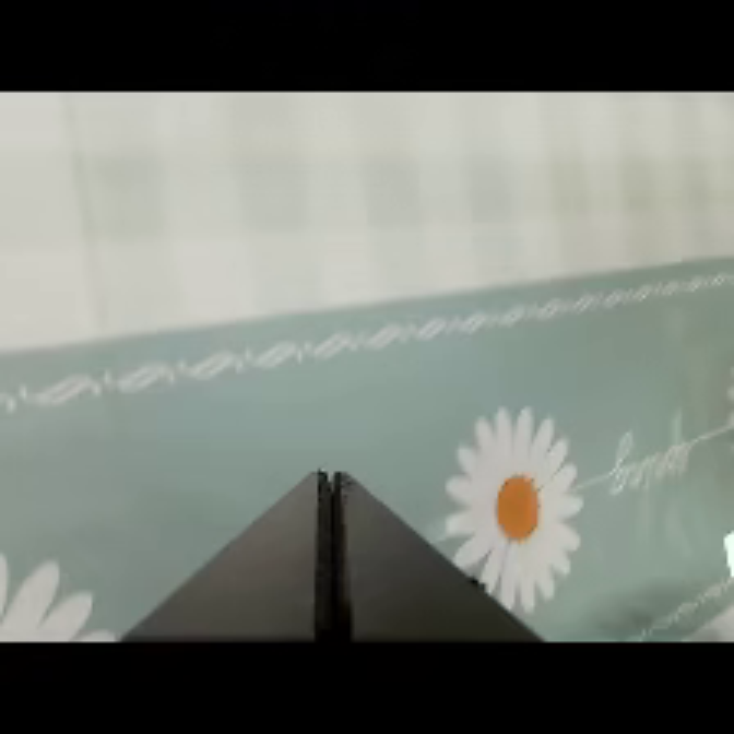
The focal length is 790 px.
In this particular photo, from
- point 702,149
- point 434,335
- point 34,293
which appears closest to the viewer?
point 34,293

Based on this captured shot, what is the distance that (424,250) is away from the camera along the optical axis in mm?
443

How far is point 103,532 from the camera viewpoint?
33.1 cm

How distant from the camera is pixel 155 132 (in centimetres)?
35.0

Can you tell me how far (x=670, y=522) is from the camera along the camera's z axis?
0.57 m

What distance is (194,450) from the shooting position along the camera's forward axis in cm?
35.8

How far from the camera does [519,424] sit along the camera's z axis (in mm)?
485

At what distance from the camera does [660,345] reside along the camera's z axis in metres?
0.58

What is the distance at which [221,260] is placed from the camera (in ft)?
1.21

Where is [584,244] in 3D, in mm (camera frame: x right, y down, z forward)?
(163, -91, 528)

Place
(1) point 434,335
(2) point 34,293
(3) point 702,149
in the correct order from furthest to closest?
(3) point 702,149, (1) point 434,335, (2) point 34,293

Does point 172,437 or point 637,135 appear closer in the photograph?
point 172,437

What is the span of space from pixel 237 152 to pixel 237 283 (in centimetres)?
6.3

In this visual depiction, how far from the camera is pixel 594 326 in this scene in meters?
0.53

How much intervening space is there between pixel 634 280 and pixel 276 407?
12.16 inches

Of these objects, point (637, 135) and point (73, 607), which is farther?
point (637, 135)

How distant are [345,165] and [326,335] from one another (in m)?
0.09

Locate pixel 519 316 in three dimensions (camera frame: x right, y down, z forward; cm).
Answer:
(11.0, -3.9, 48.8)

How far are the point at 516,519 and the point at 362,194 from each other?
8.46 inches

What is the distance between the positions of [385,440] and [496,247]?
0.14 meters

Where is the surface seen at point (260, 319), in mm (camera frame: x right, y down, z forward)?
(-39, -29, 380)

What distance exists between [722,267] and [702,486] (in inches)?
7.00

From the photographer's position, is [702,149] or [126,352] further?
[702,149]
